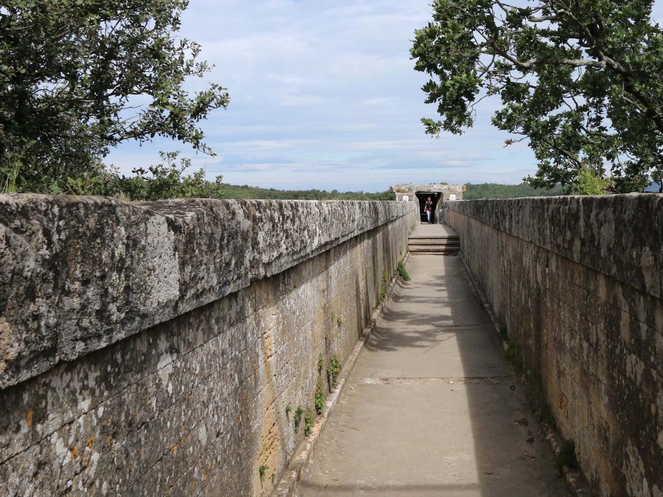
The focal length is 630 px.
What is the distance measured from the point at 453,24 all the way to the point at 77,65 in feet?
15.6

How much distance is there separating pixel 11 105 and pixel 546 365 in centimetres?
513

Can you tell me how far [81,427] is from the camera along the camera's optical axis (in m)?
1.81

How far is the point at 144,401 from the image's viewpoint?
7.22ft

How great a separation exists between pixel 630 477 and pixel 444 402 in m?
3.20

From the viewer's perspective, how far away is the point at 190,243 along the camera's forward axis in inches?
99.0

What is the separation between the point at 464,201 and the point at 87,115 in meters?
14.8

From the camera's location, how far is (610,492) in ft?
11.3

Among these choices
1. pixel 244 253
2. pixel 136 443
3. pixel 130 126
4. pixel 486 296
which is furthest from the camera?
pixel 486 296

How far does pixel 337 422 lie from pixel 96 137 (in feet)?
12.4

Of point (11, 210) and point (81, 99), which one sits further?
point (81, 99)

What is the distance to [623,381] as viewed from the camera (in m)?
3.23

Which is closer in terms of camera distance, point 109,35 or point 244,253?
point 244,253

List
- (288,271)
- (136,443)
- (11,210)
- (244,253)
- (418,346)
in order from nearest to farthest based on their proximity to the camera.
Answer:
(11,210)
(136,443)
(244,253)
(288,271)
(418,346)

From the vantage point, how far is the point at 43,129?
5.81 m

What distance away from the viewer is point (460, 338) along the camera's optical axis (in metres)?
9.04

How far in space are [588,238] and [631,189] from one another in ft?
26.0

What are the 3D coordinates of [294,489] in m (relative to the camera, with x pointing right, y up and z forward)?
(-0.25, -1.59, 4.14)

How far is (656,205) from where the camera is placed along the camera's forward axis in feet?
8.72

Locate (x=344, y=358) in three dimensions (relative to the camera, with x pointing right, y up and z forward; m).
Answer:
(0.15, -1.23, 7.01)

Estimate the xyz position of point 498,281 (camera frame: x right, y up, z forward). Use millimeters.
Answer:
(2426, -474, 9130)

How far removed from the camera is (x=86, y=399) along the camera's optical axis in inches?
72.4

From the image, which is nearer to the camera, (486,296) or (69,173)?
(69,173)
